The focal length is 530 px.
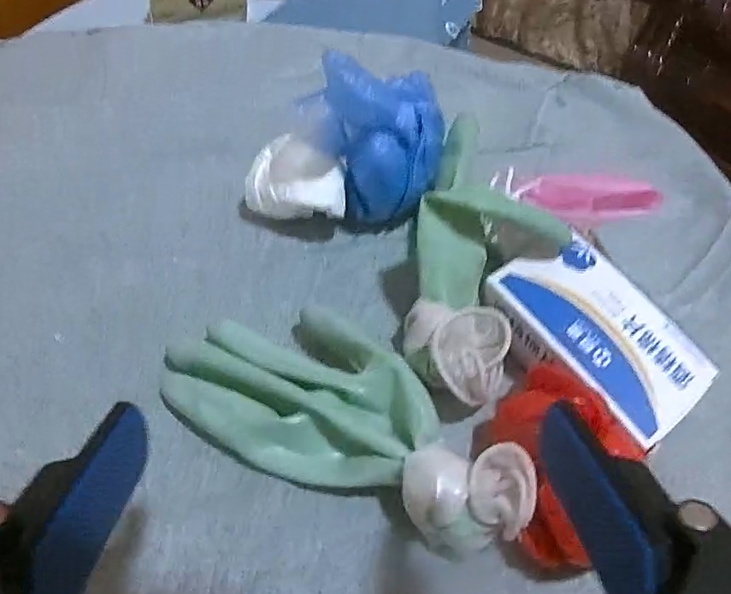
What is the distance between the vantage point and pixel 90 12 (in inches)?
23.75

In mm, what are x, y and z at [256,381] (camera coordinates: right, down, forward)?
(-42, 33, 200)

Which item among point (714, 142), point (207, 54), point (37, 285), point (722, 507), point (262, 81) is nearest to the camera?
point (722, 507)

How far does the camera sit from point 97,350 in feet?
0.728

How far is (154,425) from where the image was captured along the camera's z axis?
0.657ft

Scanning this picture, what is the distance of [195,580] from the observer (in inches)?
6.24

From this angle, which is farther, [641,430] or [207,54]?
[207,54]

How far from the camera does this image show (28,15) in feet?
2.997

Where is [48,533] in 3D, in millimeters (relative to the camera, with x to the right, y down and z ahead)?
(-49, 38, 65)

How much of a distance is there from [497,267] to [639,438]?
0.100m

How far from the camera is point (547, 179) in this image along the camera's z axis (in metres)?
0.250

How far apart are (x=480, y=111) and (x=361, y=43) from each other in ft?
0.560

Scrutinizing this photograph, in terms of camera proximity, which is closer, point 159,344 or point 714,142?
point 159,344

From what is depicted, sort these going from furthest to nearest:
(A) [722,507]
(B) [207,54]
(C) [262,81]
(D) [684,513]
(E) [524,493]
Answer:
(B) [207,54] > (C) [262,81] > (A) [722,507] > (E) [524,493] > (D) [684,513]

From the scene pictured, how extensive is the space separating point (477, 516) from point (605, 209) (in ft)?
0.554

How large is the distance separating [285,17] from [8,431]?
567 millimetres

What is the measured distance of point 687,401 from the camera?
18.3cm

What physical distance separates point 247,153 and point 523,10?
6.966 feet

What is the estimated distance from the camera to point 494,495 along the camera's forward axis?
0.163 metres

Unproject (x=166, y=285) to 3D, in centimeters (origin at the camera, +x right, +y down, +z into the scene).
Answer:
(-10.1, -0.5, 25.5)

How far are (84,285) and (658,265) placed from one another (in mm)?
334

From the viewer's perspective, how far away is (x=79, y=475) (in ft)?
0.259
